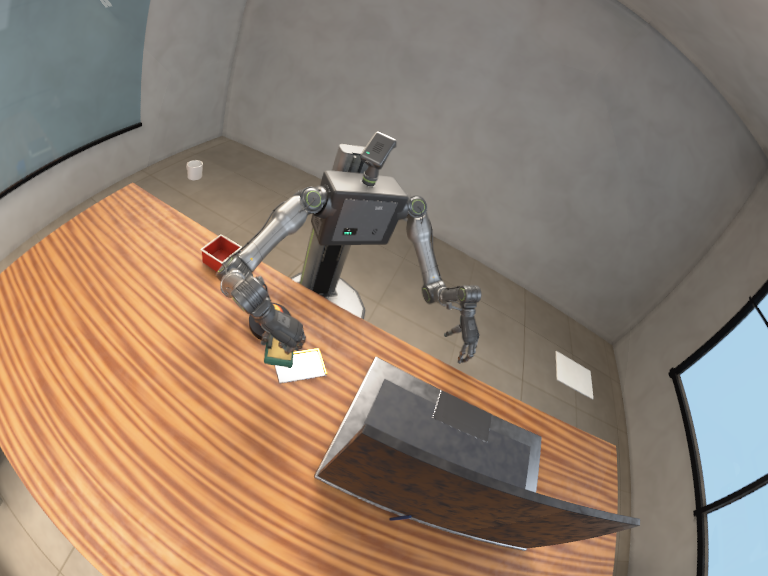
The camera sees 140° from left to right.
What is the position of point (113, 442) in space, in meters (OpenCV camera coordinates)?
(-0.846, 0.483, 0.641)

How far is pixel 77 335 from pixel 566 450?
7.118 ft

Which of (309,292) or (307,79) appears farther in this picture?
(307,79)

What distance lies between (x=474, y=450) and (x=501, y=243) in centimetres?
260.4

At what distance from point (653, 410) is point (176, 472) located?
376.1cm

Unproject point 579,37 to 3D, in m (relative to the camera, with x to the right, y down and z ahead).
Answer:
(1.684, -2.158, 1.726)

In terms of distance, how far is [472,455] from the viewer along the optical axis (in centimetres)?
104.6

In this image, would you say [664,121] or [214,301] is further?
[664,121]

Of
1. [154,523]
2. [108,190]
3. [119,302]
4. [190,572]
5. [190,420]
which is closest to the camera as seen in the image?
[190,572]

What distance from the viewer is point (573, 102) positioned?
2116mm

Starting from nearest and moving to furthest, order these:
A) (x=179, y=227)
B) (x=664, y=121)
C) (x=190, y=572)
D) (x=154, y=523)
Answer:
1. (x=190, y=572)
2. (x=154, y=523)
3. (x=179, y=227)
4. (x=664, y=121)

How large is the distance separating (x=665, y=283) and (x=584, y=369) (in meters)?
2.336

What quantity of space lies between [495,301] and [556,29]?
271.3 cm

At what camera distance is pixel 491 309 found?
2947mm

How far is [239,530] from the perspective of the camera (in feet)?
2.123

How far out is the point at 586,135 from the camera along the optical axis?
7.351ft

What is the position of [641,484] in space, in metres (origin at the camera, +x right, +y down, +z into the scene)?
(2.413, 1.841, 1.831)

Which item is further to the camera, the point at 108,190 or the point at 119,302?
the point at 108,190

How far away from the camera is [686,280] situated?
2.435 metres

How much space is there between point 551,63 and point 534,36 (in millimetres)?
285

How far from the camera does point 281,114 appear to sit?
316.1 centimetres

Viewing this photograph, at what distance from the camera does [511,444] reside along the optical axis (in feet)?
3.696

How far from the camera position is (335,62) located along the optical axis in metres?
2.620
